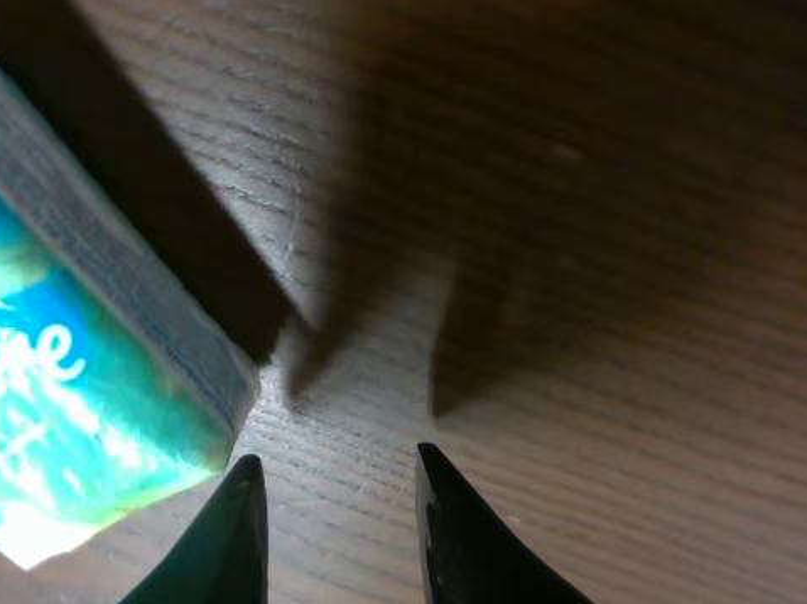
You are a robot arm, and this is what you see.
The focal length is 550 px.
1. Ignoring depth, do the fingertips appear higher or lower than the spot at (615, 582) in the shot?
higher
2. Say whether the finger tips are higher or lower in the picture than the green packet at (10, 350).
lower
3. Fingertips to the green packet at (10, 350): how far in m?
0.055
